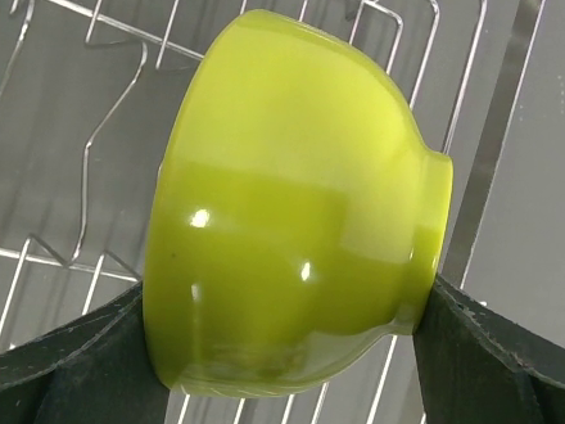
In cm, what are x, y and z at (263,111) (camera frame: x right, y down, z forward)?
(-0.4, -2.1, 10.3)

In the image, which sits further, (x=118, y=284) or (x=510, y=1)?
(x=510, y=1)

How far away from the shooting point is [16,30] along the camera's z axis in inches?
9.06

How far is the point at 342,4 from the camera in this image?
0.945 ft

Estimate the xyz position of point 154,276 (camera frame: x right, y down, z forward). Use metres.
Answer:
(-0.025, 0.013, 0.101)

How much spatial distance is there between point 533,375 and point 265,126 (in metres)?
0.065

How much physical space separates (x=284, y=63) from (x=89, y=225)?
6.96 inches

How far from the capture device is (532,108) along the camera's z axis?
0.354 metres

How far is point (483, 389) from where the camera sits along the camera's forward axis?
8.1 cm

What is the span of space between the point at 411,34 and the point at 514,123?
0.106m

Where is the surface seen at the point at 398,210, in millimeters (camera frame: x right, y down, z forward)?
(26, 0, 112)

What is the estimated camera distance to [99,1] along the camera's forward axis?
0.781ft

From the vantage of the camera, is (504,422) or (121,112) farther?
(121,112)

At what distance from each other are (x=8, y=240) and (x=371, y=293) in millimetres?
196

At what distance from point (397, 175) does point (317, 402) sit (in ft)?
0.778

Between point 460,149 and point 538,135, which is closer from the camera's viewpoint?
point 460,149

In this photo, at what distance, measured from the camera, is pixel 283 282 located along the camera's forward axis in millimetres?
100

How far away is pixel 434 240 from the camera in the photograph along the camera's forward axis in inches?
4.57

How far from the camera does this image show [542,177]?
0.364 metres

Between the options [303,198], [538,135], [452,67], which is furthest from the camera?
[538,135]

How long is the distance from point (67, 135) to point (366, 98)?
17.8cm

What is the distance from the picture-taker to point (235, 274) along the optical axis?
3.89 inches

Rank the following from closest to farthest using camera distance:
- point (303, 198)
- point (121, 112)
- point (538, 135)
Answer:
point (303, 198), point (121, 112), point (538, 135)
